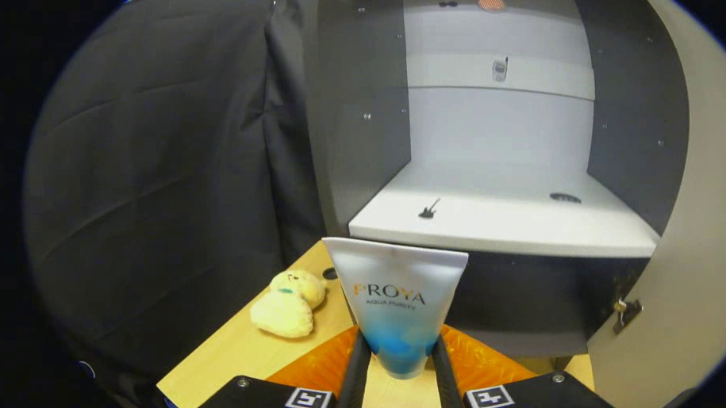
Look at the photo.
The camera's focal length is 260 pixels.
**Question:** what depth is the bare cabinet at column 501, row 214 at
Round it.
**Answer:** ~10 in

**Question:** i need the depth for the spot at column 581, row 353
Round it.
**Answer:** ~8 in

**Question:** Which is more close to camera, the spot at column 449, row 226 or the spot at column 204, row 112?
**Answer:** the spot at column 449, row 226

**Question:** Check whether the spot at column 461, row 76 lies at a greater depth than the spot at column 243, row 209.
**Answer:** no

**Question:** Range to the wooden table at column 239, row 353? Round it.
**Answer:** ~16 in

